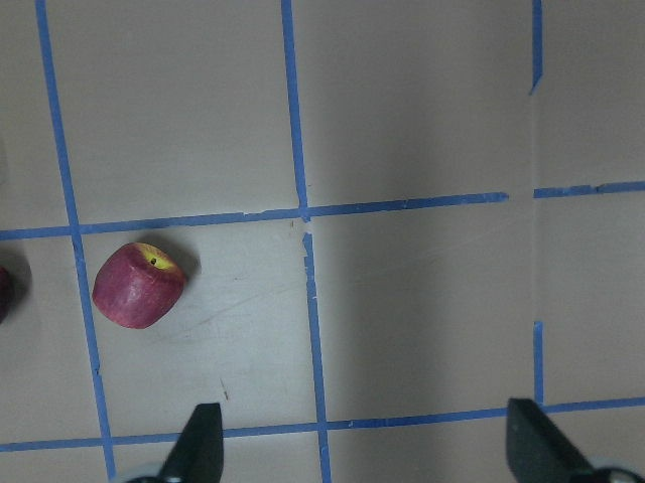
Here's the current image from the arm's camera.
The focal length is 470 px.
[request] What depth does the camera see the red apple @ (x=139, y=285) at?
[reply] I'd say 44.1cm.
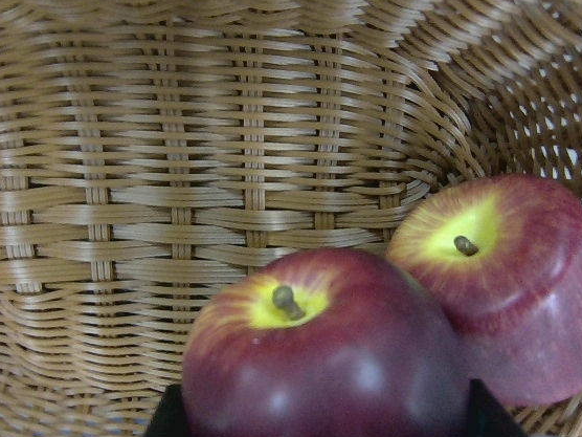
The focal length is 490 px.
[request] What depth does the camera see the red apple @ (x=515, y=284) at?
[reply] I'd say 15.4cm.
